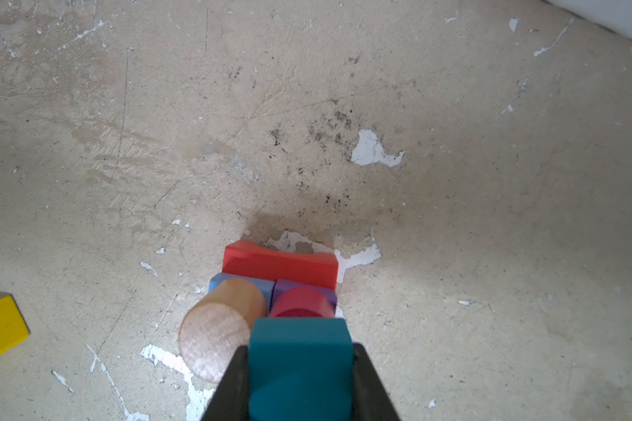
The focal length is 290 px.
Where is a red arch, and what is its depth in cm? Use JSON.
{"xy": [281, 264], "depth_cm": 15.0}
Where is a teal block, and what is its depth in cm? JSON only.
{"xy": [300, 380], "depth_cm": 8.5}
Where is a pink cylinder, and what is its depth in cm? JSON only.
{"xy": [300, 302], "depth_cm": 11.7}
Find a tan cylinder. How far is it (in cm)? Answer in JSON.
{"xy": [222, 326], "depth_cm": 10.7}
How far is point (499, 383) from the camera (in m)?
0.172
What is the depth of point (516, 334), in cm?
17.2
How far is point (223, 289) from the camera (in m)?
0.120
